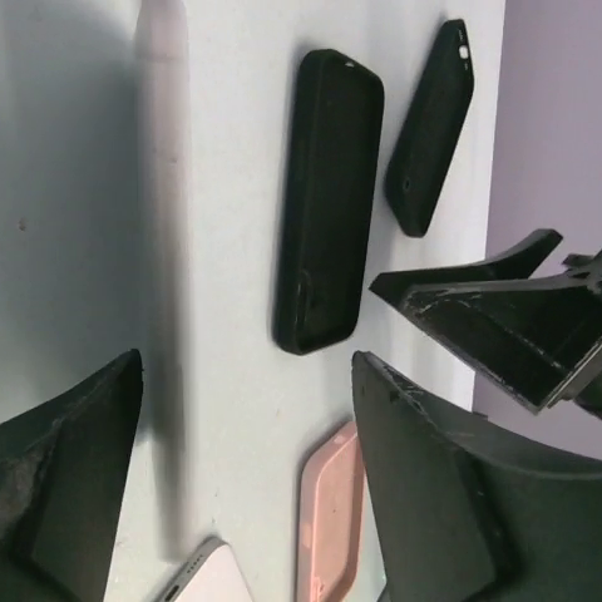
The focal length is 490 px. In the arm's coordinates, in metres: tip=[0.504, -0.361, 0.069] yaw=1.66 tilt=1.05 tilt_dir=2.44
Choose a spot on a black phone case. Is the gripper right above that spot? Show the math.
Black phone case: pixel (337, 112)
Where the gripper would land: (138, 334)
Error right in the image ≈ 0.123 m
Error up in the image ≈ 0.090 m
Image right, in the arm's axes = (cos(yaw), sin(yaw)) = (cos(1.66), sin(1.66)) = (-0.089, 0.996)
Image up, in the arm's axes = (-sin(yaw), cos(yaw)) = (-0.996, -0.089)
Move = error right × image right + error up × image up = 0.123 × (-0.089, 0.996) + 0.090 × (-0.996, -0.089) = (-0.101, 0.114) m
New position = tip + move = (0.504, -0.361) + (-0.101, 0.114) = (0.403, -0.247) m
Length of the move = √((-0.101)² + 0.114²) = 0.152 m
Lined up (within 0.02 m)? 0.152 ≥ 0.02, so no
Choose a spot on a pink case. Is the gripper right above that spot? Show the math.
Pink case: pixel (331, 488)
Where the gripper would land: (138, 334)
Error right in the image ≈ 0.158 m
Error up in the image ≈ -0.148 m
Image right, in the arm's axes = (cos(yaw), sin(yaw)) = (cos(1.66), sin(1.66)) = (-0.089, 0.996)
Image up, in the arm's axes = (-sin(yaw), cos(yaw)) = (-0.996, -0.089)
Move = error right × image right + error up × image up = 0.158 × (-0.089, 0.996) + (-0.148) × (-0.996, -0.089) = (0.133, 0.171) m
New position = tip + move = (0.504, -0.361) + (0.133, 0.171) = (0.637, -0.190) m
Length of the move = √(0.133² + 0.171²) = 0.217 m
Lined up (within 0.02 m)? 0.217 ≥ 0.02, so no
